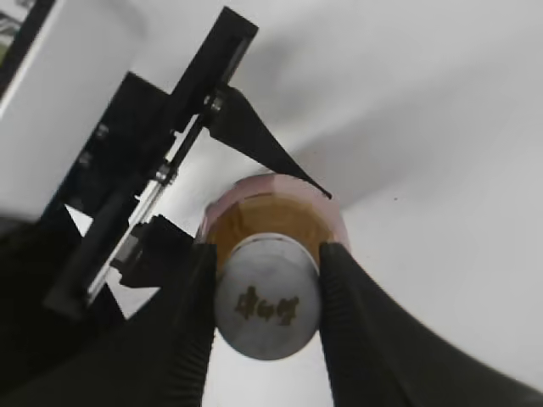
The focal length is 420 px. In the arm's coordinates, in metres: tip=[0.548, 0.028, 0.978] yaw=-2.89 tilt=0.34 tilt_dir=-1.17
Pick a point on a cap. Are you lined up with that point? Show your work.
Cap: at (267, 311)
Going straight down, the gripper lands at: (269, 275)
Offset right in the image ≈ 0.000 m
Offset up in the image ≈ -0.006 m
Image right, in the arm's axes = (cos(yaw), sin(yaw)) = (cos(-2.89), sin(-2.89)) = (-0.969, -0.249)
Image up, in the arm's axes = (-sin(yaw), cos(yaw)) = (0.249, -0.969)
Move = offset right * image right + offset up * image up = 0.000 * (-0.969, -0.249) + (-0.006) * (0.249, -0.969) = (-0.001, 0.006) m
Goal = tip + move = (0.548, 0.028) + (-0.001, 0.006) = (0.547, 0.034) m
Distance to move = sqrt((-0.001)^2 + 0.006^2) = 0.006 m
Lined up (within 0.02 m)? 0.006 < 0.02, so yes
